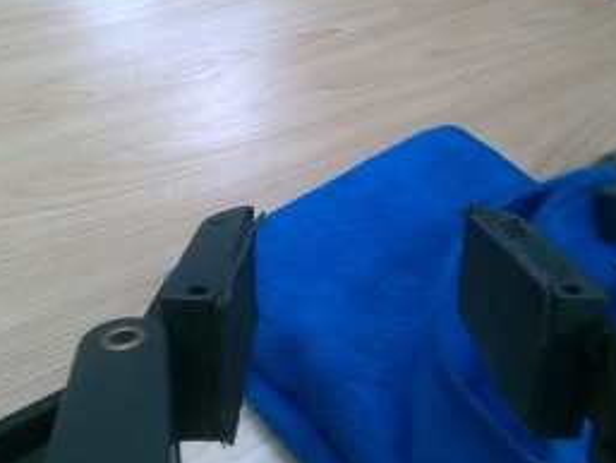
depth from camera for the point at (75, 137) 23.7 centimetres
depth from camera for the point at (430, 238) 20.7 centimetres
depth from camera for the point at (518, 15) 41.0 centimetres
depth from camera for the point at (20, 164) 22.1 centimetres
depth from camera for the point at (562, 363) 7.4 centimetres
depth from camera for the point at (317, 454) 15.2 centimetres
